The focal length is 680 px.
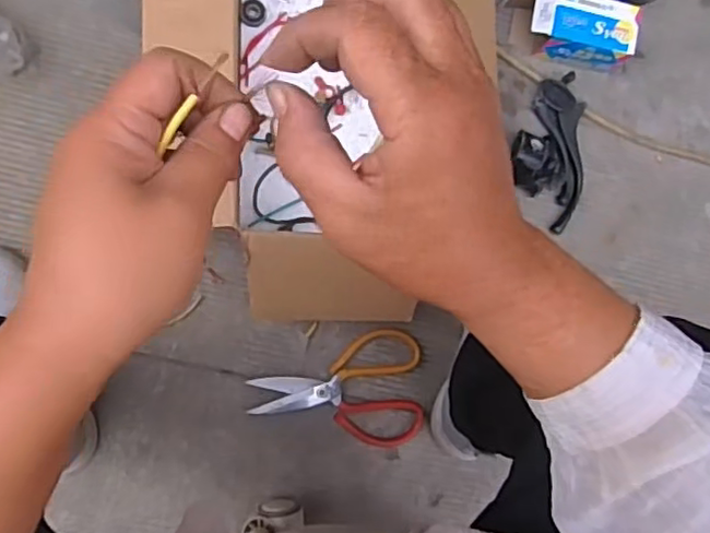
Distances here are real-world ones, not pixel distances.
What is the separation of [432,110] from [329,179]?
46 millimetres

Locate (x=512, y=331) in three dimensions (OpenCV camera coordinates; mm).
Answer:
(63, 26, 268)

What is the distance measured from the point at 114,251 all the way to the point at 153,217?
0.060 ft

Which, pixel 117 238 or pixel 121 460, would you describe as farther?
pixel 121 460

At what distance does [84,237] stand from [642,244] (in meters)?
0.76

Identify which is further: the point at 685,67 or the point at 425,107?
the point at 685,67

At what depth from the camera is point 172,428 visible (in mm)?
765

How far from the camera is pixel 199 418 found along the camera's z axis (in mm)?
768

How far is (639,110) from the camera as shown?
33.48 inches

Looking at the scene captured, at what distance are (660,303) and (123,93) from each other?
0.76 meters

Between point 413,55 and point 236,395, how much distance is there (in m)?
0.61

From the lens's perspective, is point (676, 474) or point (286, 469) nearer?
point (676, 474)

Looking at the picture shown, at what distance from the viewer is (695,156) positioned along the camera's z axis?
0.86 metres

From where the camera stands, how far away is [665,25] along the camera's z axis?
854 millimetres

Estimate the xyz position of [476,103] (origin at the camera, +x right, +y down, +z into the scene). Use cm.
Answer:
(4.3, -5.7, 23.7)

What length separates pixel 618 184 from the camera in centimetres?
83.8

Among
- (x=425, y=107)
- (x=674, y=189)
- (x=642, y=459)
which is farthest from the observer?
(x=674, y=189)

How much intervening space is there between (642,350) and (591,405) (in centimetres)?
3.1

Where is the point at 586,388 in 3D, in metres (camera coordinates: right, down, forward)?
(0.093, 0.049, 0.272)

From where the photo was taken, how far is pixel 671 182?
849mm

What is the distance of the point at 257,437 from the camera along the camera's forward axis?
2.545ft

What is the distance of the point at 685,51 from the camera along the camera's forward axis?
2.862ft

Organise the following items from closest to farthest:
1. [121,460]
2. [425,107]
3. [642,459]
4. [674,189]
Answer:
1. [425,107]
2. [642,459]
3. [121,460]
4. [674,189]
